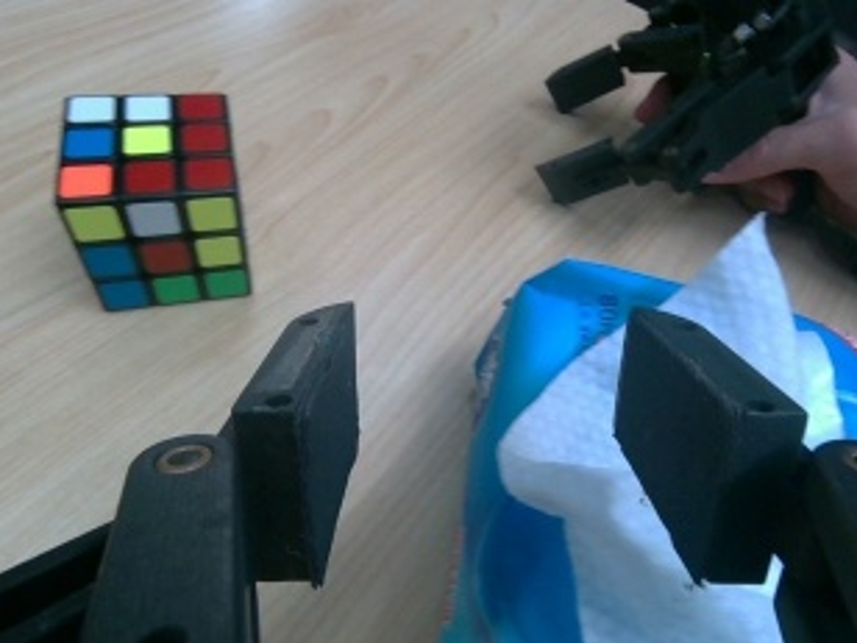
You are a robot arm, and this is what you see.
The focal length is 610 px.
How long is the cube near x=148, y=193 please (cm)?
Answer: 7.7cm.
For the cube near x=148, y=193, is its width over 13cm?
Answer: No.
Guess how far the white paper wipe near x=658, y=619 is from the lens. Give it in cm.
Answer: 12.6cm.
